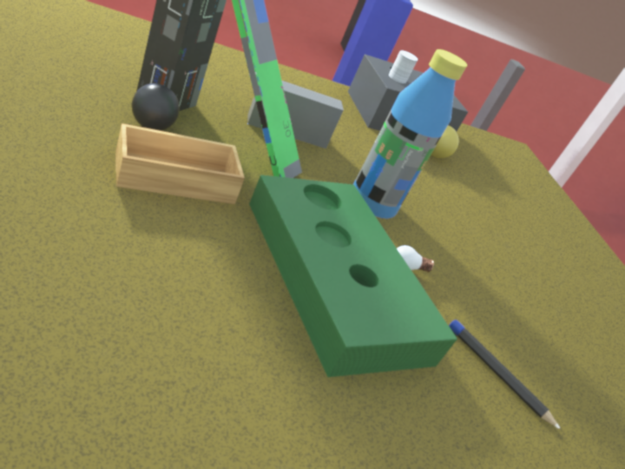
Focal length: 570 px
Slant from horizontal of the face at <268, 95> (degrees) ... 53
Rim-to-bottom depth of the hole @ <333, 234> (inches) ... 0.2
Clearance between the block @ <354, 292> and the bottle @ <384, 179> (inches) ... 1.1
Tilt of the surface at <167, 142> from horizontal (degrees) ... 90
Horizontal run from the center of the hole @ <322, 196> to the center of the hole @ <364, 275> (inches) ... 3.8
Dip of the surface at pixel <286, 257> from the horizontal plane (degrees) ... 90
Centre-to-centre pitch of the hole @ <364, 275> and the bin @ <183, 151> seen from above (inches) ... 7.2
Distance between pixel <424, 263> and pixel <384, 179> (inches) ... 3.6
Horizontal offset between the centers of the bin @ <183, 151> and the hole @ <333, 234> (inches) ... 5.6
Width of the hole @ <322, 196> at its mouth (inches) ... 1.4
